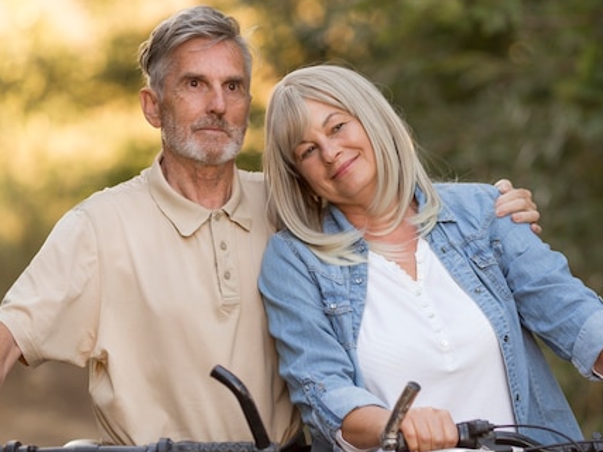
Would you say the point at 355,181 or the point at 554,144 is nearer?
the point at 355,181

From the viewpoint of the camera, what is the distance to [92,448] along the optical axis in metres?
6.04

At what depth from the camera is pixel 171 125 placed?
7331 mm

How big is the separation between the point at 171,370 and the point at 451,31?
9052mm

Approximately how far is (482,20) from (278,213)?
4.74 m

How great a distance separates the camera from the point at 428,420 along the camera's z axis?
226 inches

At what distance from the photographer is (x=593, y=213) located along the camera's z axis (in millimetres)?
14612

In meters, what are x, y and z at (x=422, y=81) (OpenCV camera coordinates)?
(0.69, -0.82, 16.55)

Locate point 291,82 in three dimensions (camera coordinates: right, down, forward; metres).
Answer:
(-0.02, -0.36, 7.21)

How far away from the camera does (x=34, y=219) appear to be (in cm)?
2324

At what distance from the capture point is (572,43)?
13058mm

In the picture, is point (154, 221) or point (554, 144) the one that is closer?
point (154, 221)

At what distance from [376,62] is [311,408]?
10667 millimetres

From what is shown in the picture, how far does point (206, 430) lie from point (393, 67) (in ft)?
29.6

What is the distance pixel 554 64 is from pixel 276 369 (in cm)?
727

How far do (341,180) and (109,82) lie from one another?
13892 mm

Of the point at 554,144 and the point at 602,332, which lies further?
the point at 554,144

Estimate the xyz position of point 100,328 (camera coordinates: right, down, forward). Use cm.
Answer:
(-49, 25, 704)

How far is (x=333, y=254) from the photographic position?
23.1ft

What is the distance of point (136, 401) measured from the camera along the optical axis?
704 centimetres

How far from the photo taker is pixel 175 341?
7056 millimetres
